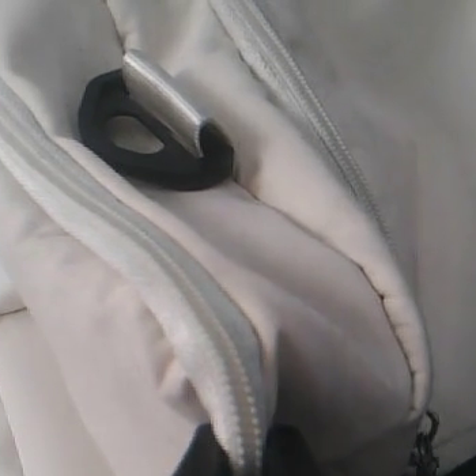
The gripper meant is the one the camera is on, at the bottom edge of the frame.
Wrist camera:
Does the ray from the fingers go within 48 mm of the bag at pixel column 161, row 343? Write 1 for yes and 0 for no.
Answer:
1
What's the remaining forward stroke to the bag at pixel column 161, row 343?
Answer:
9 mm
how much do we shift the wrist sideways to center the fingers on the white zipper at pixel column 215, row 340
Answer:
5 mm to the left
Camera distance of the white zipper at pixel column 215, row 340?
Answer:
108 mm
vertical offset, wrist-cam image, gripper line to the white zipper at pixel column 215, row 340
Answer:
27 mm up
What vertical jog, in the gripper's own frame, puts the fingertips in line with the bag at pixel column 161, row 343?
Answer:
21 mm up
